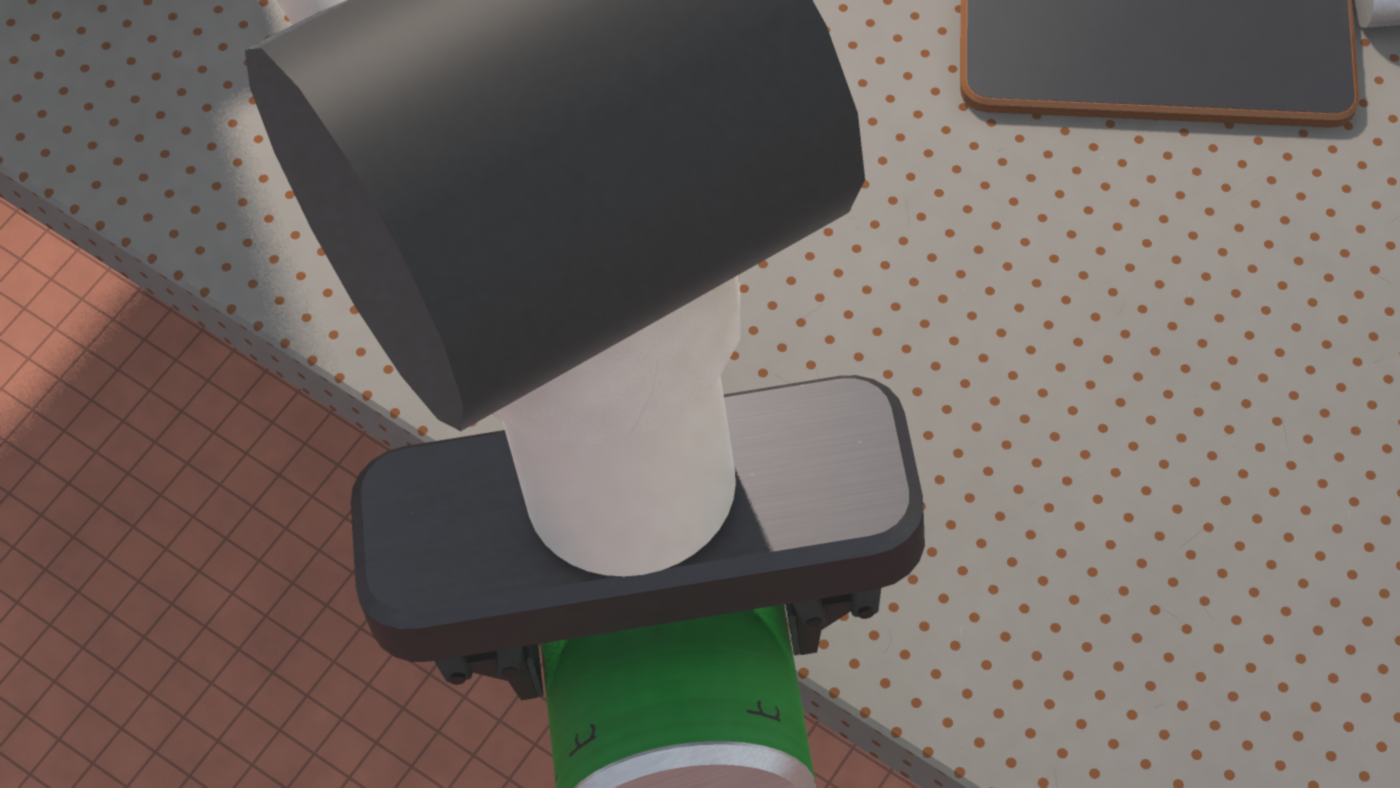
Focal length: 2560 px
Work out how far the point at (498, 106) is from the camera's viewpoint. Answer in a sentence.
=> I'd estimate 51.9 centimetres.
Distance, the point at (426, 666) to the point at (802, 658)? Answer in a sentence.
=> My estimate is 77.4 centimetres.
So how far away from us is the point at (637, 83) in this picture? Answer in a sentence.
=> It's about 52.6 centimetres away.
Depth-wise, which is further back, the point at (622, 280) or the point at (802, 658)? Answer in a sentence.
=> It would be the point at (802, 658).
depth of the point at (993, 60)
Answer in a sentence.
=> The depth is 94.3 centimetres.
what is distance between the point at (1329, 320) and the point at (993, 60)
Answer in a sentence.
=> It comes to 15.5 centimetres.
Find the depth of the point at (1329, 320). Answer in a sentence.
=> I'd say 90.4 centimetres.
